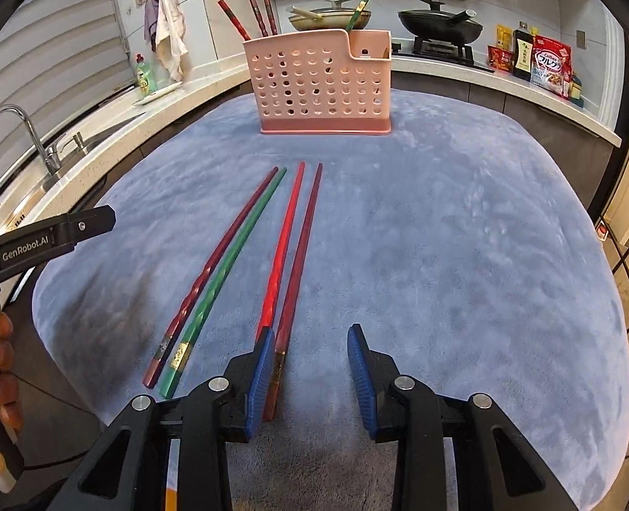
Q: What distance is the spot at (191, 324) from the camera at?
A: 15.5 centimeters
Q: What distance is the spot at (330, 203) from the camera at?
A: 22.6 centimeters
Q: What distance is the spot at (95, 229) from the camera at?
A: 12.7 centimeters
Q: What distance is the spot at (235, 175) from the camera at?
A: 27.9 centimeters
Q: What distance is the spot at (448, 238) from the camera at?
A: 18.8 centimeters
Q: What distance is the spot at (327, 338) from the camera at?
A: 14.7 centimeters
